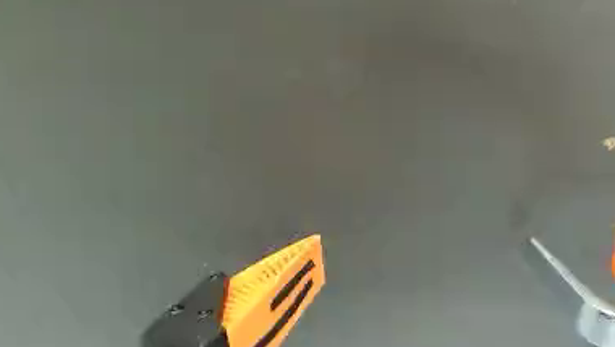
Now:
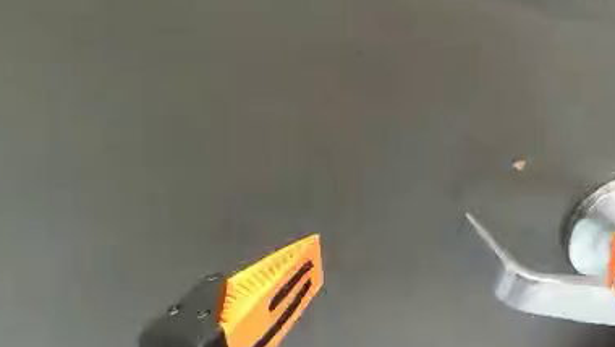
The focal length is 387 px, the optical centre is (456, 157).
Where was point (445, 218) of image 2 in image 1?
[511, 209]
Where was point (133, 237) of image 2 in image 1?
[151, 226]
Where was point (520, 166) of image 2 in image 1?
[611, 143]
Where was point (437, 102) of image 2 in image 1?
[513, 66]
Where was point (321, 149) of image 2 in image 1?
[367, 125]
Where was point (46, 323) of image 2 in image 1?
[61, 319]
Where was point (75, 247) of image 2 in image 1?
[86, 237]
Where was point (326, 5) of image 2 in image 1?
out of view
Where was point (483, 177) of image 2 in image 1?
[560, 160]
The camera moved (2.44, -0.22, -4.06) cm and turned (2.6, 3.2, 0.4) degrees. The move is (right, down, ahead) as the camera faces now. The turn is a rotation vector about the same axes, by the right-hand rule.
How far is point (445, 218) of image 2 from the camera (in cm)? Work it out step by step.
Same point in image 1: (511, 209)
Lens distortion: small
Corrected for the turn = (511, 209) rotated by (-2.6, -3.2, -0.4) degrees = (490, 226)
Disparity in x = 490 - 445 = 45 px
Pixels from centre = 490 - 456 = 34 px
Depth = (focal length * move right - pixels from centre * move ahead) / disparity = (387 * 2.44 - 34 * (-4.06)) / 45 = (944.28 - (-138.04)) / 45 = 1082.32 / 45 = 24.1 cm
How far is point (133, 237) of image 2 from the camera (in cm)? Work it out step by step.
Same point in image 1: (151, 226)
Lens distortion: small
Corrected for the turn = (151, 226) rotated by (-2.6, -3.2, -0.4) degrees = (112, 250)
Disparity in x = 112 - 133 = -21 px
Pixels from centre = 112 - 456 = -344 px
Depth = (focal length * move right - pixels from centre * move ahead) / disparity = (387 * 2.44 - (-344) * (-4.06)) / (-21) = (944.28 - 1396.64) / (-21) = -452.36 / (-21) = 21.5 cm
